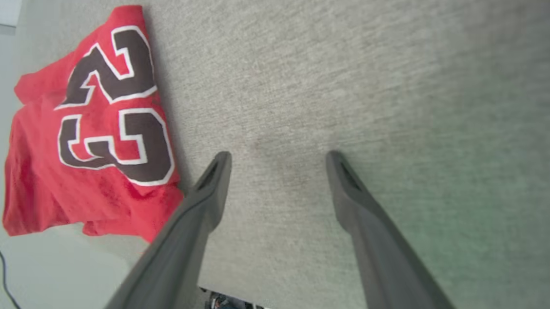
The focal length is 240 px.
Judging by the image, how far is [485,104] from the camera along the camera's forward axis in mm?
69

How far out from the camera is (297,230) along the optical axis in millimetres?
117

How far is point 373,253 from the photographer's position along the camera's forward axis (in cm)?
6.6

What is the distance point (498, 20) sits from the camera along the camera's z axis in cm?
6.2

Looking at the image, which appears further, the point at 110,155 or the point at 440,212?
the point at 110,155

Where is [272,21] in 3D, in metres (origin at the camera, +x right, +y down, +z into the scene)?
(-0.001, -0.055, 0.095)

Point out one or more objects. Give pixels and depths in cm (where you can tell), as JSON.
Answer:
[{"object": "garment", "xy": [97, 133], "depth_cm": 12.8}, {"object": "thin black cable", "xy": [4, 270]}]

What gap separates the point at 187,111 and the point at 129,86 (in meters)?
0.03

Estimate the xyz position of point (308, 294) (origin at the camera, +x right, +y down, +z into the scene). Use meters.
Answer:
(0.017, 0.073, 0.126)

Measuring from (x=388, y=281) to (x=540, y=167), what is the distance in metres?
0.06

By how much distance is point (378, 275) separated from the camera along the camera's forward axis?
61 millimetres

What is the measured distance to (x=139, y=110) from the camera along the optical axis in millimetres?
127

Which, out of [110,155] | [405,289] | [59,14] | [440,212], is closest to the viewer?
[405,289]

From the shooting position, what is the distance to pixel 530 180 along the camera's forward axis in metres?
0.07

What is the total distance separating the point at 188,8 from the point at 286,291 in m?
0.16

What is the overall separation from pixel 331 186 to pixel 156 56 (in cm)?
12.5

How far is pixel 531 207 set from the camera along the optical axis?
0.07m
